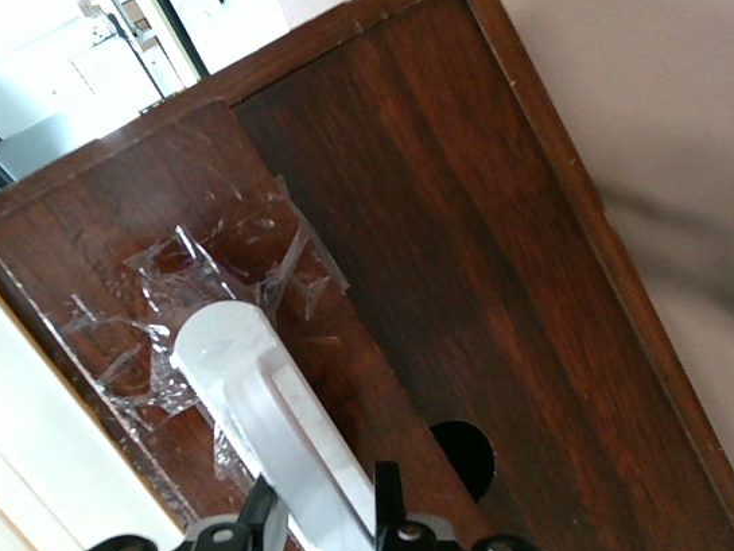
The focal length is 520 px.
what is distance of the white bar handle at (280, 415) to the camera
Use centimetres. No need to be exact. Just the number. 13
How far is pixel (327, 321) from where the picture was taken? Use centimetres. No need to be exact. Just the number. 18
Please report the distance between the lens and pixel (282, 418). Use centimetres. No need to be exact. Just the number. 13
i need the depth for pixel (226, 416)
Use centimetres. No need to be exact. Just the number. 14
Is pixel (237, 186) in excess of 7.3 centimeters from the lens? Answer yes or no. Yes
